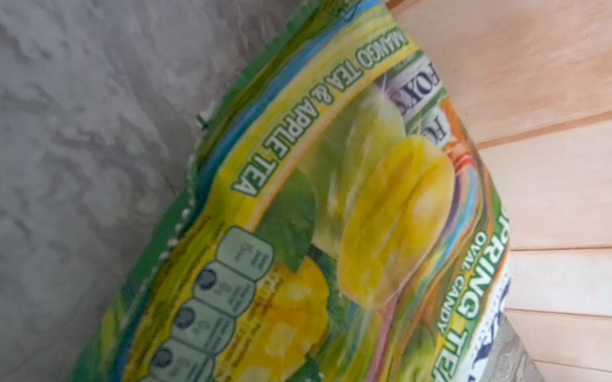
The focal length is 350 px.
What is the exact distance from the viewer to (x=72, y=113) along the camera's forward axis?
0.087 m

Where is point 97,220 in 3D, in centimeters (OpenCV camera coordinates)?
(-4.8, 0.7, 8.7)

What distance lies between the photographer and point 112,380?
0.070m

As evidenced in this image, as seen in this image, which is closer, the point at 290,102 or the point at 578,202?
the point at 290,102

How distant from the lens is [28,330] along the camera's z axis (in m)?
0.077

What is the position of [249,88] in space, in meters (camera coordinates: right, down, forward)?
(-0.013, -0.023, 0.088)

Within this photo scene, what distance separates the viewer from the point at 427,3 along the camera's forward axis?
0.394 ft

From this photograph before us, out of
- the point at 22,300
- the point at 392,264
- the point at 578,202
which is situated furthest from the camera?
the point at 578,202

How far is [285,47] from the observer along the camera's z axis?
0.094 metres

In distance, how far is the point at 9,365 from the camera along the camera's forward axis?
0.075 metres

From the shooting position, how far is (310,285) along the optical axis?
3.36 inches

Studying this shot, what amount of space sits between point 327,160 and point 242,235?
0.090ft

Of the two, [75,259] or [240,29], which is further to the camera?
[240,29]

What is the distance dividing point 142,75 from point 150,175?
2.4 cm

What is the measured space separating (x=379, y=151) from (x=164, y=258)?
0.195 ft

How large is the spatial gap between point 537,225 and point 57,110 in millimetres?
189

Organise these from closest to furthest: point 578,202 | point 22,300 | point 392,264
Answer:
point 22,300, point 392,264, point 578,202

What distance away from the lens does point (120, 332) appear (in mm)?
72

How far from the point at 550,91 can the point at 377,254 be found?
8.7 cm

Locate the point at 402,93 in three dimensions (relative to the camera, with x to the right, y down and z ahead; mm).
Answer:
(29, -27, 105)

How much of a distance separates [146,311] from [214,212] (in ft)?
0.076

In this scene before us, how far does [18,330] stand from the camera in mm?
76
